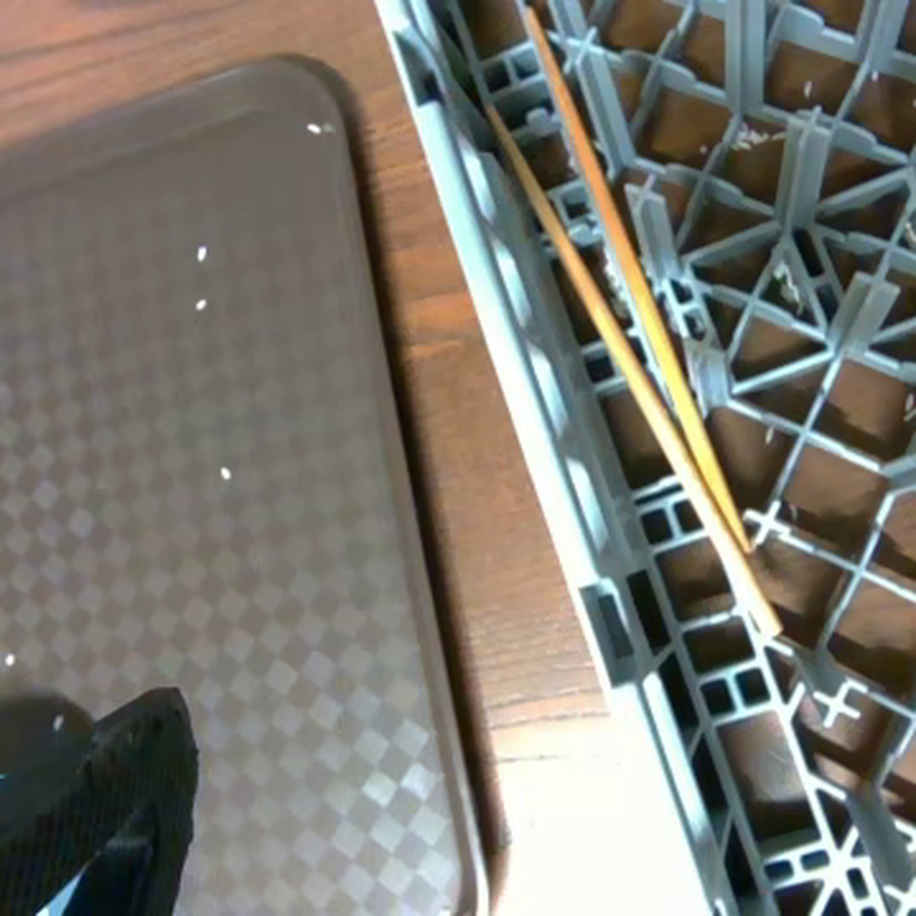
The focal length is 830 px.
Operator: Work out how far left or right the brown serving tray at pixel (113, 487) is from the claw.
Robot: 21.5 cm left
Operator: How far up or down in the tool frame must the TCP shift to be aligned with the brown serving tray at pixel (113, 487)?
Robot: 10.1 cm down
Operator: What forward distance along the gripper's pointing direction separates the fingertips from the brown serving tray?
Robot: 26.7 cm
